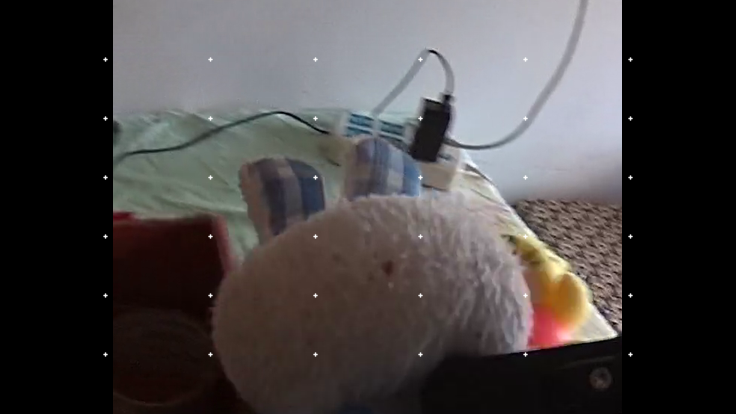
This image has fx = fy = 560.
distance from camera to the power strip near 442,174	68.5 centimetres
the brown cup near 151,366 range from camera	36.0 centimetres
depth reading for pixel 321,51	73.7 centimetres
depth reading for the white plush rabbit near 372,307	10.7 centimetres
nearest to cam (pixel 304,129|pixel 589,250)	Pixel 304,129
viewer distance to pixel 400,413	10.8 centimetres
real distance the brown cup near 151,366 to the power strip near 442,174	43.2 centimetres
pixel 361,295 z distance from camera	10.7 centimetres
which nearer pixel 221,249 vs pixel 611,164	Pixel 221,249
